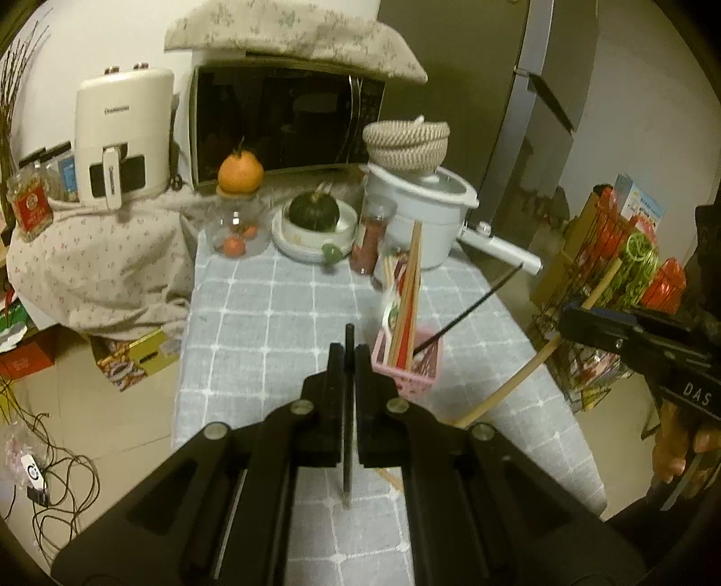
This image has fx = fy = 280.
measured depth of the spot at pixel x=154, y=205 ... 17.5 inches
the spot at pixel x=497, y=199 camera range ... 23.9 inches
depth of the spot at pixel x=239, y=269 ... 18.6 inches
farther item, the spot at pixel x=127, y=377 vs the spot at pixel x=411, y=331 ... the spot at pixel x=127, y=377
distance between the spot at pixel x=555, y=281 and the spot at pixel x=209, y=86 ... 53.7 inches
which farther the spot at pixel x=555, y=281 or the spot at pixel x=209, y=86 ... the spot at pixel x=555, y=281
